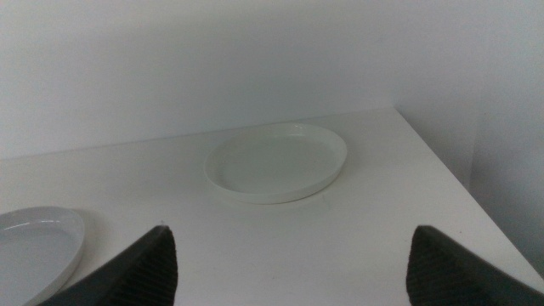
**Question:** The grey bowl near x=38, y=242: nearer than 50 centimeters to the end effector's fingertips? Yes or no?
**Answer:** yes

